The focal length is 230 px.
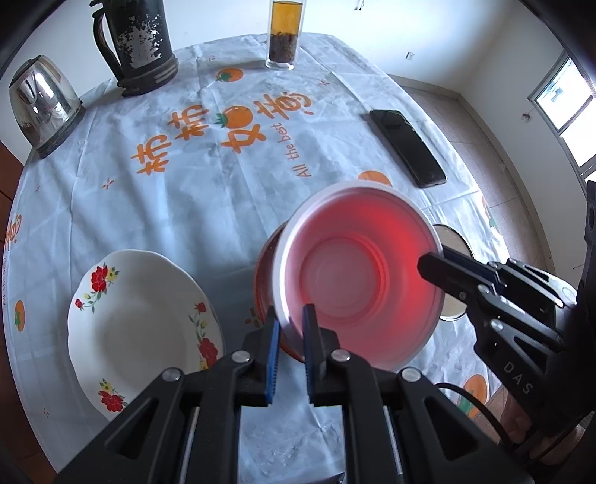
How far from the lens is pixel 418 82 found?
1748 mm

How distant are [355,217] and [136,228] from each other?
9.33 inches

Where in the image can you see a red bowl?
(265, 276)

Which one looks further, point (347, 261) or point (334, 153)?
point (334, 153)

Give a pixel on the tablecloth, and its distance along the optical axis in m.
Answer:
(179, 209), 0.234 m

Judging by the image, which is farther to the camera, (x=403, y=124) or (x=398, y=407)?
(x=403, y=124)

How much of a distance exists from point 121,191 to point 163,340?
20.3cm

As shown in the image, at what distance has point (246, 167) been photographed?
0.850 feet

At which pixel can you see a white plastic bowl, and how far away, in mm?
[358, 276], 166 mm

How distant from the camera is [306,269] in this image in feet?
0.531

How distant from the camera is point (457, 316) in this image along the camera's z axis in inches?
7.35

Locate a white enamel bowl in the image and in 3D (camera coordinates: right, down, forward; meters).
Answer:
[453, 242], at (0.192, -0.014, 0.221)

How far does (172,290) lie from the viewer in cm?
17.8

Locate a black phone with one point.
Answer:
(408, 147)

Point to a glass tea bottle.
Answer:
[283, 37]

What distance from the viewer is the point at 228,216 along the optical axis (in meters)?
0.238

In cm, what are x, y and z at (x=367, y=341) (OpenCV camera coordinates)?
(5.3, 6.2, 14.6)

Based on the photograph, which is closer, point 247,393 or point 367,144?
point 247,393

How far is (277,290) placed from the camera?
110mm

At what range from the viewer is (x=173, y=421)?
48mm

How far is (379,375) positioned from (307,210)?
0.287ft

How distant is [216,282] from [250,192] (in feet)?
0.353

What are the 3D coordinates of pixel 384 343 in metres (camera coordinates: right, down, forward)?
(0.065, 0.061, 0.140)
